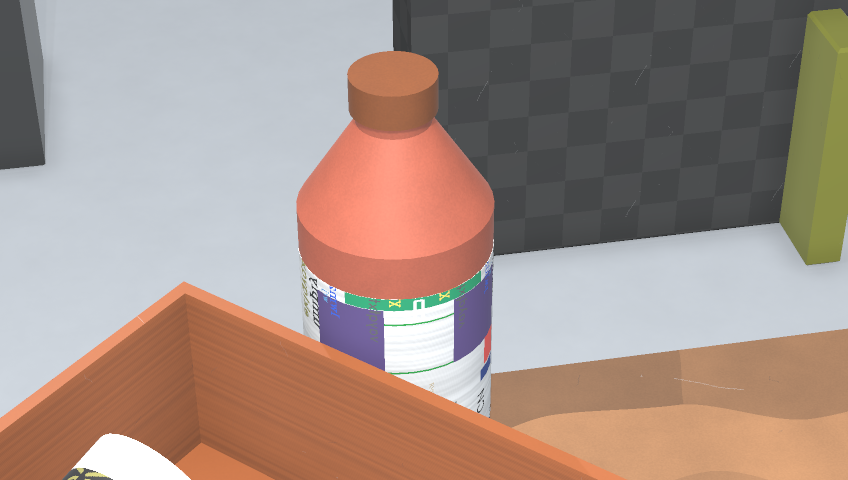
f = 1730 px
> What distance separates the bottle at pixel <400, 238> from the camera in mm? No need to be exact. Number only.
571
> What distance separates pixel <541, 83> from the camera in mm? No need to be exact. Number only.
2016
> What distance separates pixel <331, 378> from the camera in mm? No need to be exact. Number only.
599
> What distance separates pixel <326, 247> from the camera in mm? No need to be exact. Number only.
579
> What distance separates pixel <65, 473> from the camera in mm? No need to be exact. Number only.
601
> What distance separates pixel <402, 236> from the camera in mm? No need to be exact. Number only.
571
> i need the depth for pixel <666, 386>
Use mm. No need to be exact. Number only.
697
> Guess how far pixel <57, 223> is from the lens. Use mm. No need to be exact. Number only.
2215
